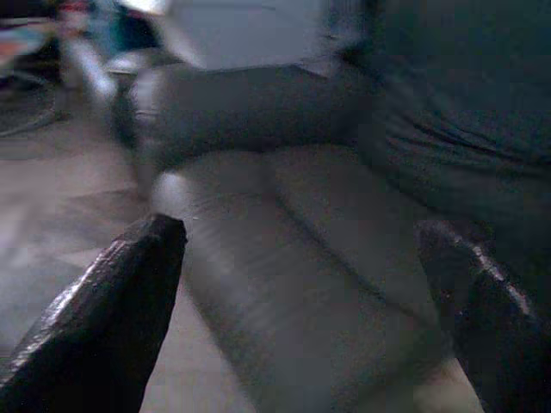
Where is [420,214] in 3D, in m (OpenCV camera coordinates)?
(0.295, 0.019, 0.718)

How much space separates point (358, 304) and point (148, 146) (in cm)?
54.7

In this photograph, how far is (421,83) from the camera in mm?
818

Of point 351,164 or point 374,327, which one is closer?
point 374,327

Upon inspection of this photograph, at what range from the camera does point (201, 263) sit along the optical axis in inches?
22.54

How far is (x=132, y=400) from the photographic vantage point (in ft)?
0.228

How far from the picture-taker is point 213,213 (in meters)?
0.641

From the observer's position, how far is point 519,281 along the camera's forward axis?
0.065 m

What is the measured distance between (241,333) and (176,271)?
0.440 meters

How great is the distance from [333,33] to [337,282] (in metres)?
0.639

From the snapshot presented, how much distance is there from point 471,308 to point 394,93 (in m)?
0.882

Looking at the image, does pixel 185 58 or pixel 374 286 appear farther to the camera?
pixel 185 58

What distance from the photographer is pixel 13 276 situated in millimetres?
953

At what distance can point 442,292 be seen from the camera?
3.43 inches

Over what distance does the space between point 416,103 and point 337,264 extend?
493 mm

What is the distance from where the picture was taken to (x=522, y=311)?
6.2 centimetres

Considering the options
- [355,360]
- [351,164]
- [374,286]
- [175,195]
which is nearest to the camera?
[355,360]

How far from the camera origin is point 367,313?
1.571ft

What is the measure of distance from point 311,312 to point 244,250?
15.6 centimetres

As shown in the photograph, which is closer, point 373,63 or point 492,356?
point 492,356

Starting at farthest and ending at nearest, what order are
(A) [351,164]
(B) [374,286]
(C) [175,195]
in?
(A) [351,164] > (C) [175,195] > (B) [374,286]

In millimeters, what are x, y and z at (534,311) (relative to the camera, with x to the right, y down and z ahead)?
(44, 18, 60)

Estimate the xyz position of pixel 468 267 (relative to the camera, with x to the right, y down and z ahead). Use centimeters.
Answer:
(4.1, 1.3, 7.5)
